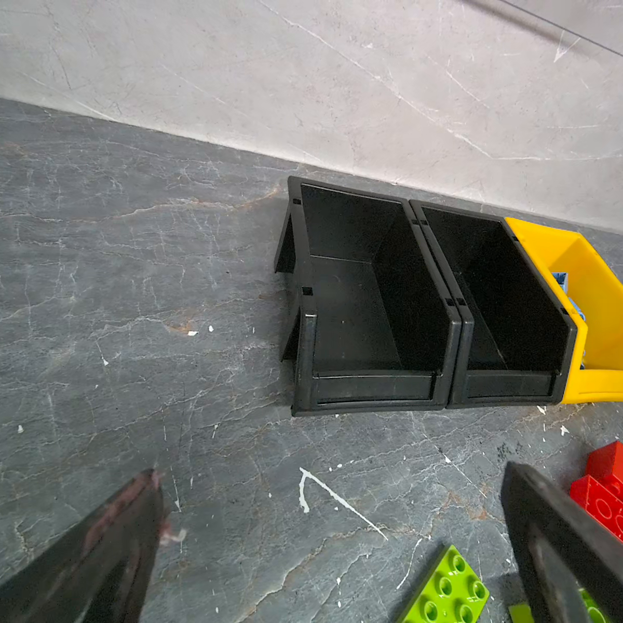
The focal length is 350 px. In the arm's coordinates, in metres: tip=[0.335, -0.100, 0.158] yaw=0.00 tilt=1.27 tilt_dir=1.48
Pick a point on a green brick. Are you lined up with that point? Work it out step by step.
Green brick: pixel (448, 588)
Where the gripper would land, going straight down: (261, 587)
Error right in the image ≈ 0.112 m
Error up in the image ≈ 0.001 m
Image right, in the arm's axes = (cos(yaw), sin(yaw)) = (cos(0.00), sin(0.00)) = (1.000, 0.000)
Image up, in the arm's axes = (-sin(yaw), cos(yaw)) = (0.000, 1.000)
Move = error right * image right + error up * image up = 0.112 * (1.000, 0.000) + 0.001 * (0.000, 1.000) = (0.112, 0.001) m
New position = tip + move = (0.335, -0.100) + (0.112, 0.001) = (0.447, -0.099) m
Distance to move = sqrt(0.112^2 + 0.001^2) = 0.112 m
Lined up (within 0.02 m)? 0.112 >= 0.02, so no
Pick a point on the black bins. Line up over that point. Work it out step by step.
Black bins: pixel (370, 388)
Where the gripper would land, going straight down: (261, 587)
Error right in the image ≈ 0.057 m
Error up in the image ≈ 0.101 m
Image right, in the arm's axes = (cos(yaw), sin(yaw)) = (cos(0.00), sin(0.00)) = (1.000, 0.000)
Image up, in the arm's axes = (-sin(yaw), cos(yaw)) = (0.000, 1.000)
Move = error right * image right + error up * image up = 0.057 * (1.000, 0.000) + 0.101 * (0.000, 1.000) = (0.057, 0.101) m
New position = tip + move = (0.335, -0.100) + (0.057, 0.101) = (0.392, 0.001) m
Distance to move = sqrt(0.057^2 + 0.101^2) = 0.116 m
Lined up to begin with (within 0.02 m)? 0.116 >= 0.02, so no
